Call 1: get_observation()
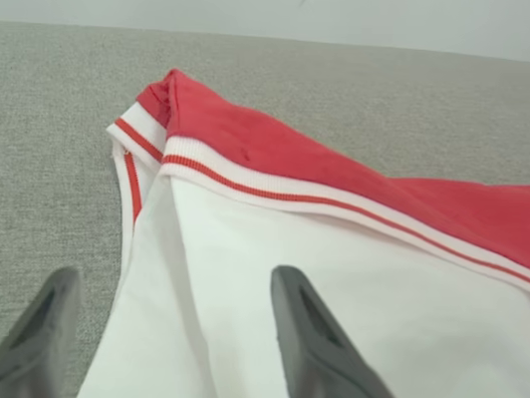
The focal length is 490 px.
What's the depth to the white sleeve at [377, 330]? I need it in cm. Estimated at 16.1 centimetres.
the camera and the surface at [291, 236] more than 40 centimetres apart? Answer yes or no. no
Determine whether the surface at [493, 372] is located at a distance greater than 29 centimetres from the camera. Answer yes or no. no
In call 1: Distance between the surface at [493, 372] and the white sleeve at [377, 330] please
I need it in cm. Around 3.6 centimetres, point to point.
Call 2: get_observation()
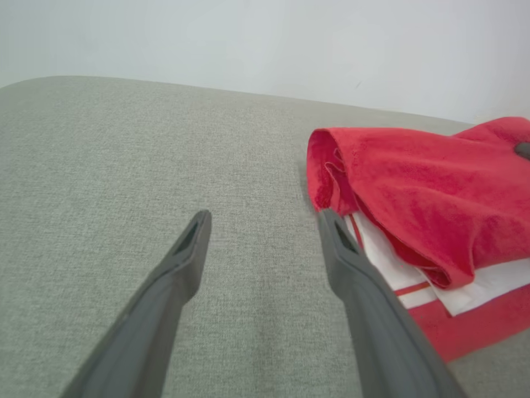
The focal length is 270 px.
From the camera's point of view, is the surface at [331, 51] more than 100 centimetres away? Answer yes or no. no
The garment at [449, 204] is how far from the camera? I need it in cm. I'd estimate 17.7 centimetres.
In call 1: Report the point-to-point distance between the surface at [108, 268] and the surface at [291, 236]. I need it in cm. Around 6.5 centimetres.
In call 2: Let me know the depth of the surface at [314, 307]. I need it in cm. The depth is 15.8 centimetres.
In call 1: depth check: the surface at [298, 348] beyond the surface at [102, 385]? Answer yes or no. no
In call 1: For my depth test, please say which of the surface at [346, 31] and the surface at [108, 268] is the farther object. The surface at [346, 31] is farther.
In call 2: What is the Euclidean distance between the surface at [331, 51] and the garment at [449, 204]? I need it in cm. The distance is about 46.8 centimetres.
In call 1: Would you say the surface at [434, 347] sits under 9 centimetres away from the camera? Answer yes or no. no
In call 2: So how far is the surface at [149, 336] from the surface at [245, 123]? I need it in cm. The distance is about 26.4 centimetres.
